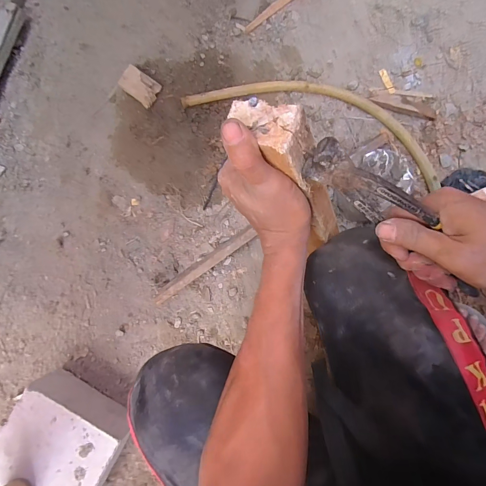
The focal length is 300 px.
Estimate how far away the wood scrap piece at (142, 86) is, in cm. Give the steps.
Opposite edges: (122, 73), (156, 99)
Actual size ≈ 9.6 cm
Size in the image = √((156 − 122)² + (99 − 73)²) = 43 px
Depth = focal length × actual size ÷ size in the image = 300 × 9.6 ÷ 43 = 67.0 cm
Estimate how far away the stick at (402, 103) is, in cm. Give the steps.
Opposite edges: (369, 97), (435, 110)
Actual size ≈ 14.2 cm
Size in the image = √((435 − 369)² + (110 − 97)²) = 67 px
Depth = focal length × actual size ÷ size in the image = 300 × 14.2 ÷ 67 = 63.6 cm
